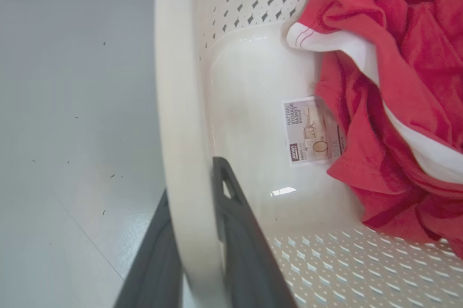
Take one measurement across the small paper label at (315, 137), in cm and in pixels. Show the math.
Real size ≈ 5.7 cm
Endpoints: (312, 97), (318, 162)
Apparent size = sqrt((318 - 312)^2 + (162 - 97)^2) = 65 px
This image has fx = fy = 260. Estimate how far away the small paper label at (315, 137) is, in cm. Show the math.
Depth = focal length * real size / apparent size = 260 * 5.7 / 65 = 22.8 cm
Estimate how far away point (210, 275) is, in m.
0.066
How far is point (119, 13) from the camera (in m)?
0.222
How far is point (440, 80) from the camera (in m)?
0.176
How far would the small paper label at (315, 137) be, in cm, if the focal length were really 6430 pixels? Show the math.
Depth = focal length * real size / apparent size = 6430 * 5.7 / 65 = 563.9 cm
